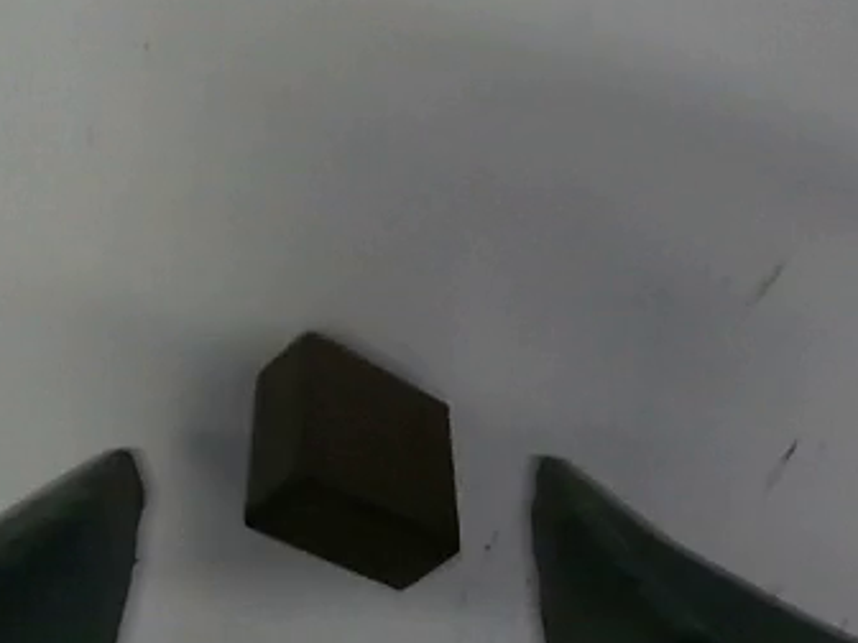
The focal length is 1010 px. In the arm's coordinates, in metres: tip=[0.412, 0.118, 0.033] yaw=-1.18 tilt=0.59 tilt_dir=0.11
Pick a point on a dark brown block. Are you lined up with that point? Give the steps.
Dark brown block: pixel (348, 458)
Going straight down, the gripper lands at: (331, 476)
Offset right in the image: about 0.003 m
Offset up in the image: about 0.002 m
Image right, in the arm's axes = (cos(yaw), sin(yaw)) = (cos(-1.18), sin(-1.18)) = (0.381, -0.925)
Image up, in the arm's axes = (-sin(yaw), cos(yaw)) = (0.925, 0.381)
Move = offset right * image right + offset up * image up = 0.003 * (0.381, -0.925) + 0.002 * (0.925, 0.381) = (0.003, -0.002) m
Target = tip + move = (0.412, 0.118) + (0.003, -0.002) = (0.415, 0.116) m
Length of the move = sqrt(0.003^2 + (-0.002)^2) = 0.004 m
Lined up (within 0.02 m)? 0.004 < 0.02, so yes
